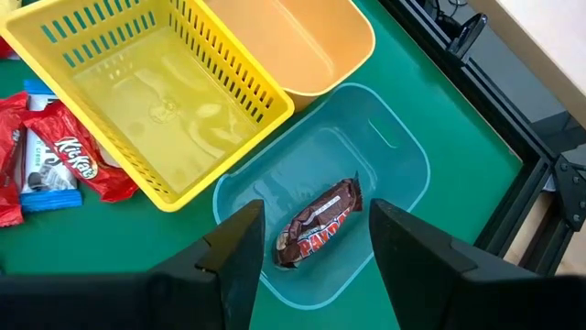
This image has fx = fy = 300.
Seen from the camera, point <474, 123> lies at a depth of 34 cm.
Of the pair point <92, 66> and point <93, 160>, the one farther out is point <92, 66>.
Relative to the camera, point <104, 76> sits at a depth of 23 cm.
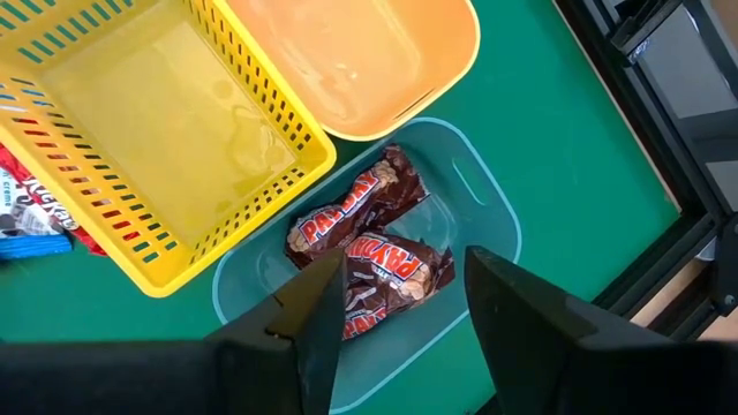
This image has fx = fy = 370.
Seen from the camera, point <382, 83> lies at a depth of 24 cm.
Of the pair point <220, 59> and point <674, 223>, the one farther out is point <674, 223>.
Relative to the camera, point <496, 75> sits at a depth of 27 cm.
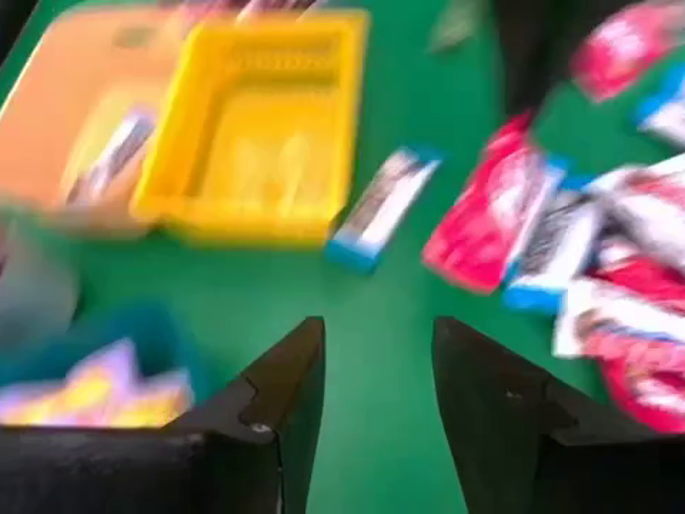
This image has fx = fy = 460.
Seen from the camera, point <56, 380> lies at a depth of 22 cm.
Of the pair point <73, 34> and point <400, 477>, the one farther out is point <73, 34>.
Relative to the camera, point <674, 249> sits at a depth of 25 cm.
